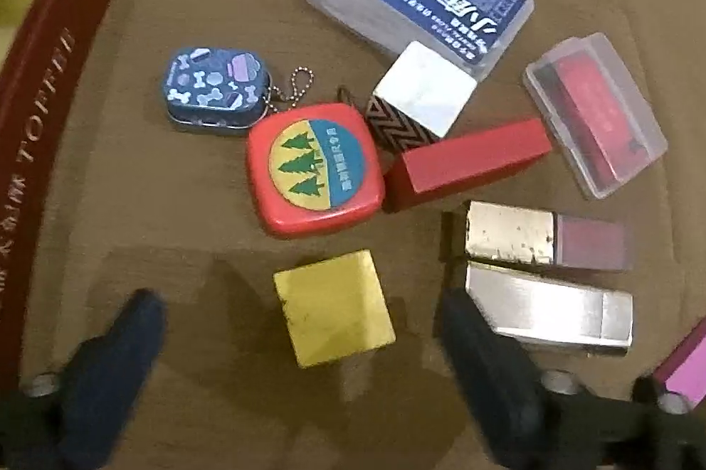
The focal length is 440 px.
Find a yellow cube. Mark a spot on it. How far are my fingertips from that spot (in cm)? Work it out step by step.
Where the fingertips would meet: at (304, 291), depth ≈ 13.1 cm
Yellow cube: at (332, 306), depth ≈ 13.3 cm
Forward = object depth - fingertip depth = 13.3 - 13.1 = 0.2 cm
Right of the fingertips ≈ 0.9 cm
Down from the fingertips ≈ 0.6 cm
Distance = √(forward² + right² + down²) = √(0.2² + 0.9² + 0.6²) = 1.1 cm
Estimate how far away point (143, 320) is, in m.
0.091
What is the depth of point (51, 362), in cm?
14.9
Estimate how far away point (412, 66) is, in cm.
16.0
